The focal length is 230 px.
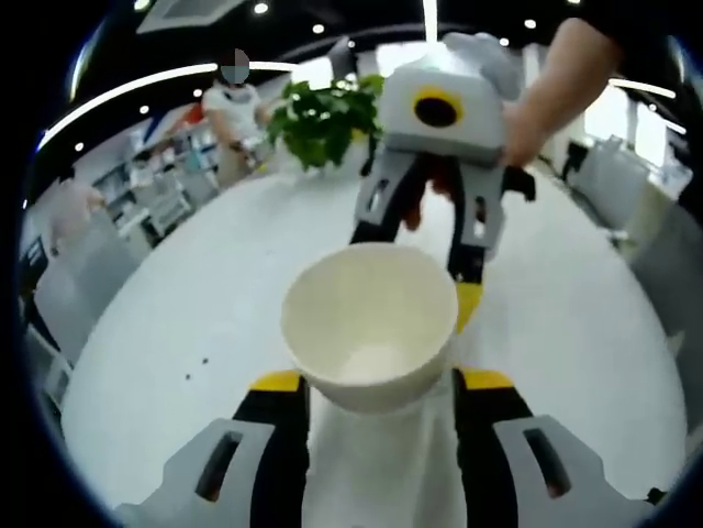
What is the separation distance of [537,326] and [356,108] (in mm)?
541

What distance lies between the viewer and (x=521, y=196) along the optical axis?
1.360 ft

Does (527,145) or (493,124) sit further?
(527,145)

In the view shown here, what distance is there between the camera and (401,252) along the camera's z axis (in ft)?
0.379

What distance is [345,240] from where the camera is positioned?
353 millimetres

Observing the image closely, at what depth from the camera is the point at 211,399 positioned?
16.7cm

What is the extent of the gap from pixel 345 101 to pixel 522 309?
0.510 metres

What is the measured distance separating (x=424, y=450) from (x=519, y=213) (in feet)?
1.298

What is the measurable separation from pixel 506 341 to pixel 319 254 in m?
0.266

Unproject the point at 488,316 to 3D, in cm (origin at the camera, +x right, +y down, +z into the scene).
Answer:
(11.4, 4.6, 21.3)

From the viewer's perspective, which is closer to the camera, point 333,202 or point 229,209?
point 333,202

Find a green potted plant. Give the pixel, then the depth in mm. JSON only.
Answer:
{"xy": [319, 116], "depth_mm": 427}

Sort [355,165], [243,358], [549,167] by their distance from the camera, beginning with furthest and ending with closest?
[549,167]
[355,165]
[243,358]

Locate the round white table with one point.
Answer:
(165, 330)

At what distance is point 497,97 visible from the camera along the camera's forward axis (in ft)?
0.285

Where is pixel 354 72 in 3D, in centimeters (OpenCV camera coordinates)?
(-16.6, -157.6, 136.3)

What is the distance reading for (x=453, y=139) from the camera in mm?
114

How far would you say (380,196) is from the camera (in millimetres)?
152

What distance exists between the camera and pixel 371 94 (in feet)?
1.448
